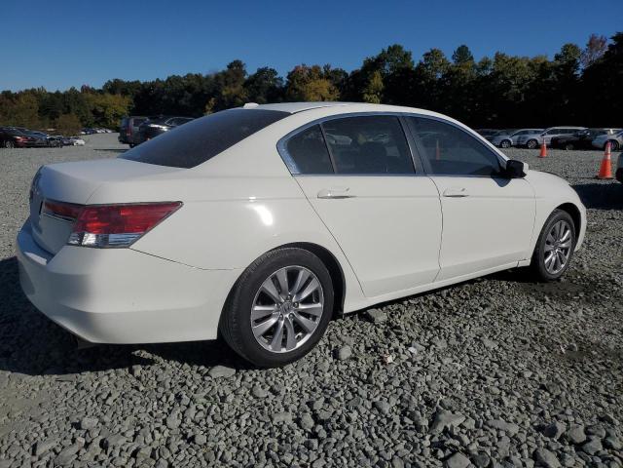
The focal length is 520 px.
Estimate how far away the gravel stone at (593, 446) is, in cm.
245.3
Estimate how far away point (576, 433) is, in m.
2.545
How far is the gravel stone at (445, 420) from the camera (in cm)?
264.3
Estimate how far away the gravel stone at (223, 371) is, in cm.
311.3
